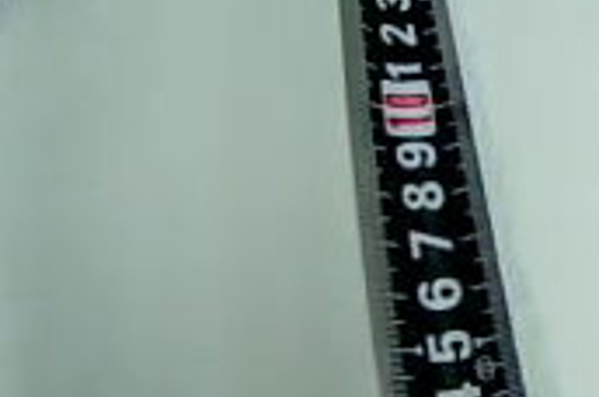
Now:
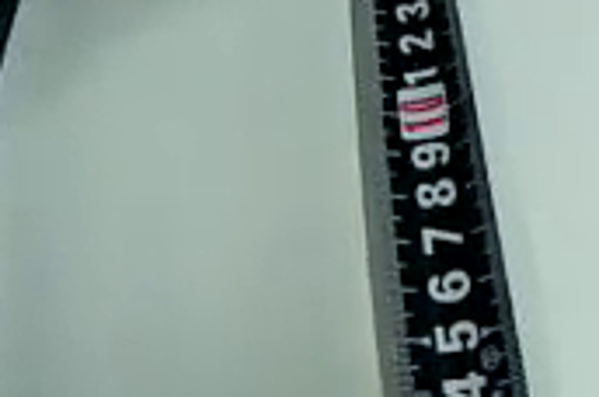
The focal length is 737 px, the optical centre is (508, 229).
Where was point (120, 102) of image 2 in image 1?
[105, 18]
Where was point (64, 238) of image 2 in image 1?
[54, 146]
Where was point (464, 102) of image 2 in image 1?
out of view
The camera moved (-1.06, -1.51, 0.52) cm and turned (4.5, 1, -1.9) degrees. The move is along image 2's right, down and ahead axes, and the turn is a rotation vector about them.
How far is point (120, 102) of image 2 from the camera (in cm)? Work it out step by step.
In image 1: (105, 18)
Lens distortion: too large to triangulate
Depth: about 17.6 cm
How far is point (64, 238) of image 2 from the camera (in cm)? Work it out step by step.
In image 1: (54, 146)
Lens distortion: too large to triangulate
Depth: about 15.9 cm
